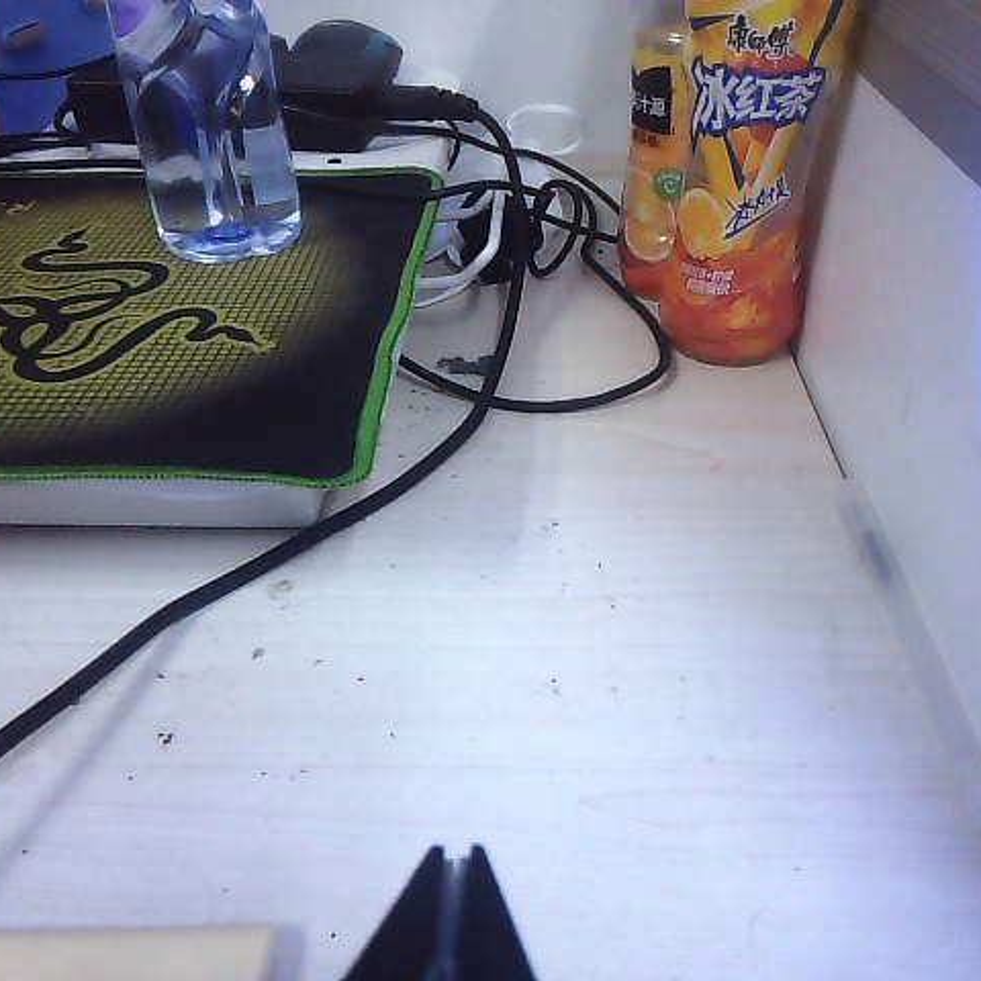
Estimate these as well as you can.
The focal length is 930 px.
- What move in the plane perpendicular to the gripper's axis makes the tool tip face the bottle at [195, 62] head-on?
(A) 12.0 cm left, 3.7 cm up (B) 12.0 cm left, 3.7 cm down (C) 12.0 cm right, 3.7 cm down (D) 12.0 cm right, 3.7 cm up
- (A)
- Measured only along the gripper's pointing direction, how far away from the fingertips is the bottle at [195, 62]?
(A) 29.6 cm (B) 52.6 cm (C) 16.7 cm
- (A)
